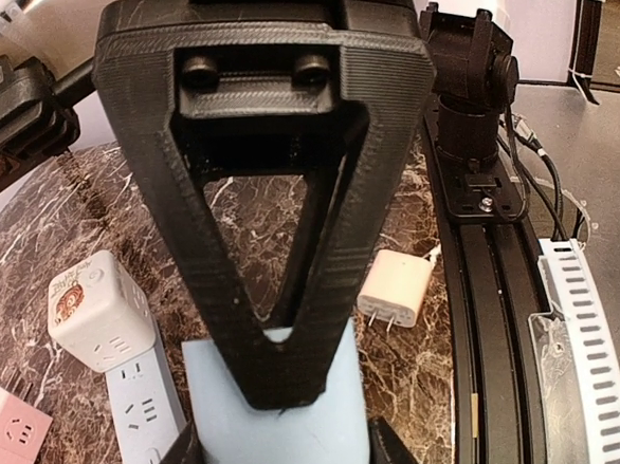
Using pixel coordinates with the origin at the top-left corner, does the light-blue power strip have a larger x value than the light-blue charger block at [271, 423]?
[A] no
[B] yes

[A] no

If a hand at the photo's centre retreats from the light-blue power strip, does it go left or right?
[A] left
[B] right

[B] right

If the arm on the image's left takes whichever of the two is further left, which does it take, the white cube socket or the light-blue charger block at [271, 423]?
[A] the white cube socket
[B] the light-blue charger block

[A] the white cube socket

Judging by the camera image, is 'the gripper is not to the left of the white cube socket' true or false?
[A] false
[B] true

[B] true

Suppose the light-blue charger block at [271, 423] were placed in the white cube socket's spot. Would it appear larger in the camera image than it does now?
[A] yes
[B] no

[B] no

